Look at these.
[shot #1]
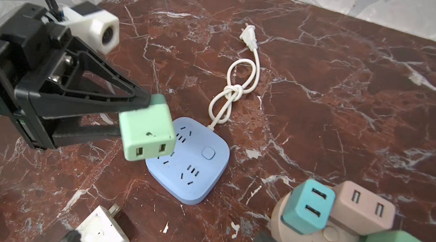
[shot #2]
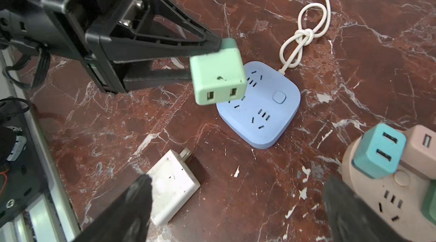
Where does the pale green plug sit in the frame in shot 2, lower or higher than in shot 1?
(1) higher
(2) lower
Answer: 1
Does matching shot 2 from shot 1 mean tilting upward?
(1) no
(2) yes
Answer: 1
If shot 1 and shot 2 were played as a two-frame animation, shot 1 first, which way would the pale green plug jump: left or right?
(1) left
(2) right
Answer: 2
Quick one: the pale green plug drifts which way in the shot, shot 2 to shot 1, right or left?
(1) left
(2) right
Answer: 1
